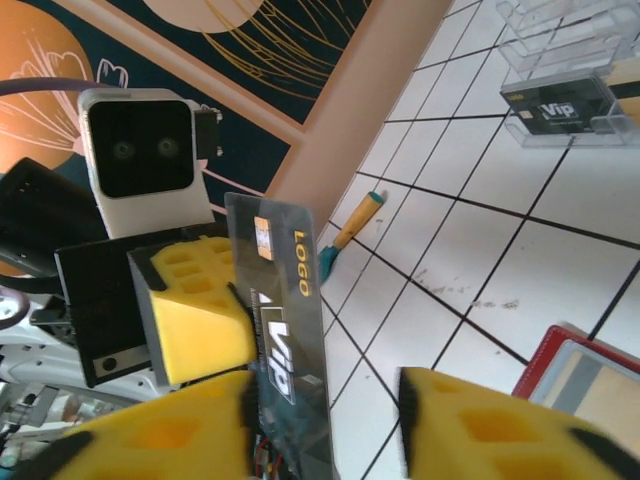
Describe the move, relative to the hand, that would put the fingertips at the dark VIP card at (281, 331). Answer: Roughly 1.3 cm to the left, 0.3 cm up and 1.8 cm forward.
